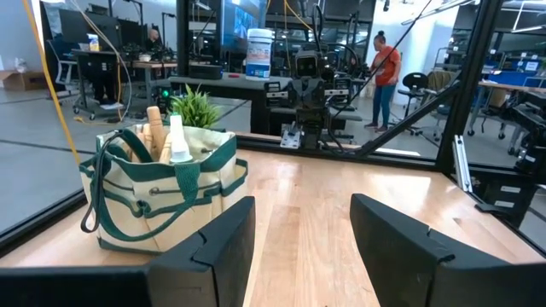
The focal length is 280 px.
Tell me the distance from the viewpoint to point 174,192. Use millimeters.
Close to 285 millimeters.
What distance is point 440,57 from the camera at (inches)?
189.6 inches from the camera.
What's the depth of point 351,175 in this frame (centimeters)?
65.9 centimeters or so.
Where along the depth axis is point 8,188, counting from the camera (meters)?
I'd say 2.062 meters.
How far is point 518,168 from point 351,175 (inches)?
About 19.3 inches, straight-line.
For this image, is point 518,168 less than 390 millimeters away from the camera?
no
